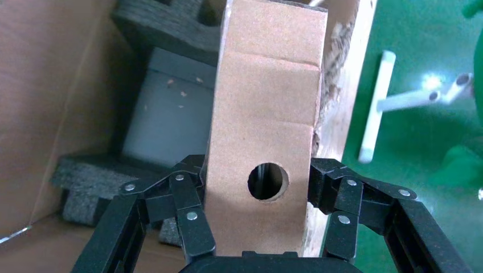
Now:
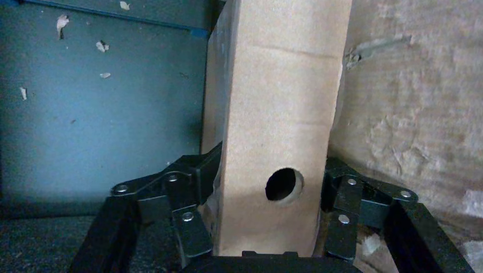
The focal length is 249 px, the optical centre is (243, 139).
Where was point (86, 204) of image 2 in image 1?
[154, 167]
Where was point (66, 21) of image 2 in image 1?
[172, 81]
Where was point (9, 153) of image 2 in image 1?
[130, 133]
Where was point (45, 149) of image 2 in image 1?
[145, 135]
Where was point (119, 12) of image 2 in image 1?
[195, 81]
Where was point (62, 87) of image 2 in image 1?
[161, 108]
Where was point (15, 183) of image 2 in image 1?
[127, 147]
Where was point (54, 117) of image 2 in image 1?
[153, 121]
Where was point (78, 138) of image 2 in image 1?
[160, 133]
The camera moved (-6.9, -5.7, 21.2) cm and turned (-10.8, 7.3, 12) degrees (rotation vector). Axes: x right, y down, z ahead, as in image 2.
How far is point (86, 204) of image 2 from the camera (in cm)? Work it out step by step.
In image 1: (154, 167)
Lens distortion: small
With the camera's turn undone = (154, 167) rotated by (10.8, -7.3, -12) degrees = (121, 143)
Disparity in y = 143 - 204 = -61 px
Pixels from centre = 143 - 139 = 4 px
Depth = (focal length × move down - pixels from centre × move ahead) / disparity = (249 × (-5.7) - 4 × 21.2) / (-61) = (-1419.3 - 84.8) / (-61) = -1504.1 / (-61) = 24.7 cm
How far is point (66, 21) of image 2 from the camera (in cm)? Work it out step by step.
In image 1: (172, 81)
Lens distortion: small
With the camera's turn undone = (172, 81) rotated by (10.8, -7.3, -12) degrees = (114, 46)
Disparity in x = 114 - 66 = 48 px
Pixels from centre = 114 - 243 = -129 px
Depth = (focal length × move right - pixels from centre × move ahead) / disparity = (249 × (-6.9) - (-129) × 21.2) / 48 = (-1718.1 - (-2734.8)) / 48 = 1016.7 / 48 = 21.2 cm
